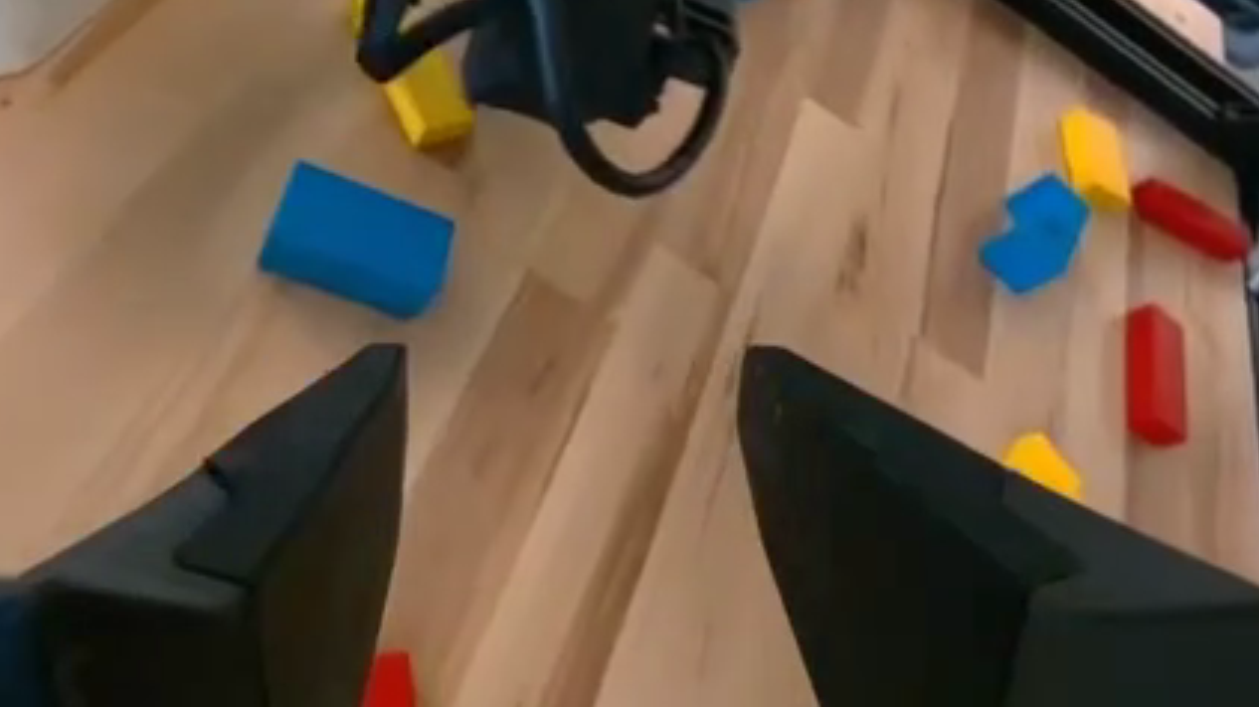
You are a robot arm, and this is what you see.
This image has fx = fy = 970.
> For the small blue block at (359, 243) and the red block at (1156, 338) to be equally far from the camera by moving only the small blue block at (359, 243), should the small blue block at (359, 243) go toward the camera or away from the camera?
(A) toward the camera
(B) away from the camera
(B) away from the camera
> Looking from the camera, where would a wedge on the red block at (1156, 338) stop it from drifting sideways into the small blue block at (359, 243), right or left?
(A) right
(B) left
(B) left
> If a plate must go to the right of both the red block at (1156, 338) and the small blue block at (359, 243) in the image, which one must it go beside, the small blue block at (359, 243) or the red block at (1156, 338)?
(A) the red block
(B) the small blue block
(A) the red block
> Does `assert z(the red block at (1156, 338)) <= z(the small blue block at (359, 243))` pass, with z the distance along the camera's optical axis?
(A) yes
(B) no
(B) no
